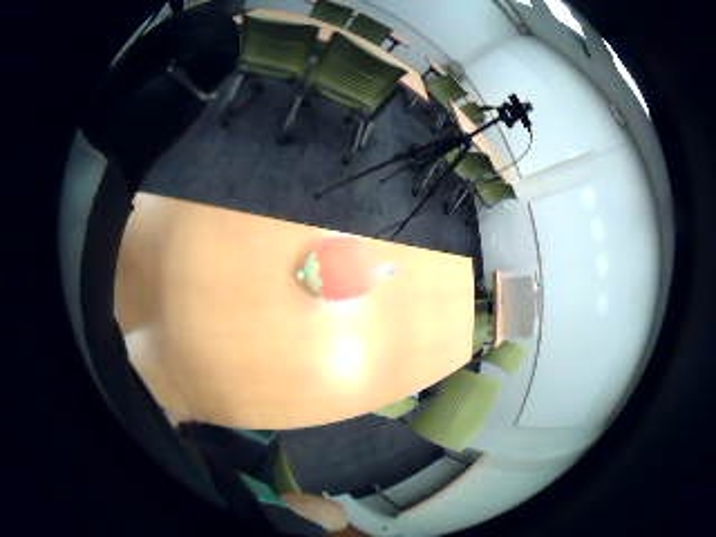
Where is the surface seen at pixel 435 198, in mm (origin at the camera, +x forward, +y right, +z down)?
(1842, 849, -719)

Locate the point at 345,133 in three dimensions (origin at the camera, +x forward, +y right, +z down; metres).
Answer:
(1.339, -0.166, -1.172)

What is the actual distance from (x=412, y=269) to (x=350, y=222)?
82.7 cm

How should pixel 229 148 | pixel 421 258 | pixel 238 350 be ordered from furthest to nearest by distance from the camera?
1. pixel 229 148
2. pixel 421 258
3. pixel 238 350

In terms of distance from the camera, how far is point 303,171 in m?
1.104

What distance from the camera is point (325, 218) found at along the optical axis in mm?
1127

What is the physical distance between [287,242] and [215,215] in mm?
154

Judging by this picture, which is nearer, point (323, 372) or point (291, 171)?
point (323, 372)

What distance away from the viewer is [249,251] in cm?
27.7

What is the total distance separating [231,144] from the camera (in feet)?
2.832

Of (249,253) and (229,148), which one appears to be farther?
(229,148)

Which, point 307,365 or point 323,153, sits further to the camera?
point 323,153

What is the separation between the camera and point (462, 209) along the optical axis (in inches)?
81.95

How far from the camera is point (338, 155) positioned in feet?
4.156

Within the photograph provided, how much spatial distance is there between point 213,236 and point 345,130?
1.607 metres

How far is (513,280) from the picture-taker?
85.0 centimetres

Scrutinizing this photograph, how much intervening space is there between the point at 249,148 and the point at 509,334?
222.7cm

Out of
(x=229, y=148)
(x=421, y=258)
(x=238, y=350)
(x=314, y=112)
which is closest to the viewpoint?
(x=238, y=350)

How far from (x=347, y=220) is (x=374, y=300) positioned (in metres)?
0.903

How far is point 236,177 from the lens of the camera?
874 mm

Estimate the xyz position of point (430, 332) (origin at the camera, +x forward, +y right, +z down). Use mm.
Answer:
(490, 215, 236)

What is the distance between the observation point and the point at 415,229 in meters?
1.605

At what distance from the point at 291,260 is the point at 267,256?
0.049 meters
